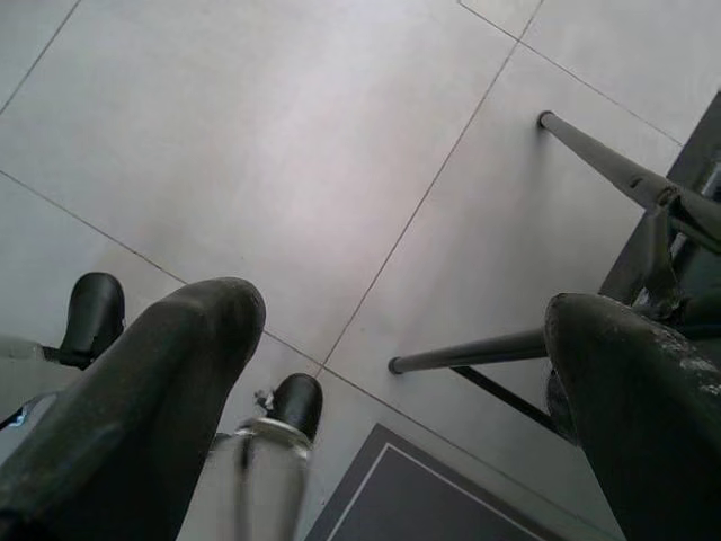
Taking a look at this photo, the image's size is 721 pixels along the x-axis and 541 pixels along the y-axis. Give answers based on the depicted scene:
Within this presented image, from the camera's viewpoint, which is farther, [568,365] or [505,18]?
[505,18]

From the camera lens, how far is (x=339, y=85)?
25.12 inches

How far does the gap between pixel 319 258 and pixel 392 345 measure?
6.30 inches

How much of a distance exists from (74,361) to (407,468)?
0.44 metres

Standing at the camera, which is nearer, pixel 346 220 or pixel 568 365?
pixel 568 365

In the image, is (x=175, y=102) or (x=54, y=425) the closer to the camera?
(x=54, y=425)

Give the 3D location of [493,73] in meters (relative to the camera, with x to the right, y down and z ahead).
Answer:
(0.191, -0.275, 0.654)

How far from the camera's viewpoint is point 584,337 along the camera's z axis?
85 millimetres

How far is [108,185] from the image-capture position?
2.017 ft

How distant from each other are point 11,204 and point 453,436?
0.68 metres

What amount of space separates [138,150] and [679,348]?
2.210 ft

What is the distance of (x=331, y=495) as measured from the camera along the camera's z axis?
2.076ft

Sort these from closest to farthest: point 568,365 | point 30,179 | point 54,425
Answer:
1. point 54,425
2. point 568,365
3. point 30,179

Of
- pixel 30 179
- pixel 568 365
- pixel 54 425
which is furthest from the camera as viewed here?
pixel 30 179

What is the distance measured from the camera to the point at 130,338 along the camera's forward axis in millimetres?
67

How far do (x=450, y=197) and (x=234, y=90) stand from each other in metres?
0.33

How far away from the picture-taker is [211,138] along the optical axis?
625 mm

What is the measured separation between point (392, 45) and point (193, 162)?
1.059 feet

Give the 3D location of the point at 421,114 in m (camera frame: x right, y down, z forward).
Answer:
(0.086, -0.213, 0.644)

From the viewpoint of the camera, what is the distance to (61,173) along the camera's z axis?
0.61 metres

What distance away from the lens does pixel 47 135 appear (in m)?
0.61

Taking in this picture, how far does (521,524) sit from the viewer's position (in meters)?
0.65

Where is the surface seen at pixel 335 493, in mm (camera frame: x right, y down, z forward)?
(-36, 317, 633)
